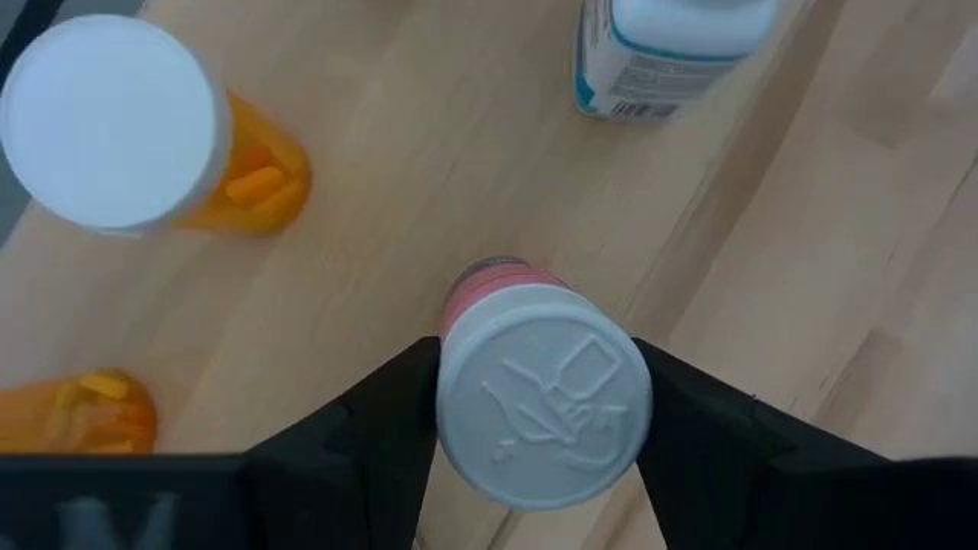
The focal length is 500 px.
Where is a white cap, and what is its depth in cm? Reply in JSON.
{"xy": [113, 101], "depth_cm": 10.0}
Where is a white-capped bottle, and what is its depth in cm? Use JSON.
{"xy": [660, 46], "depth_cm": 10.9}
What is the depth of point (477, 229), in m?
0.16
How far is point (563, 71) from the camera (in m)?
0.16
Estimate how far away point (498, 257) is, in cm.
16.3
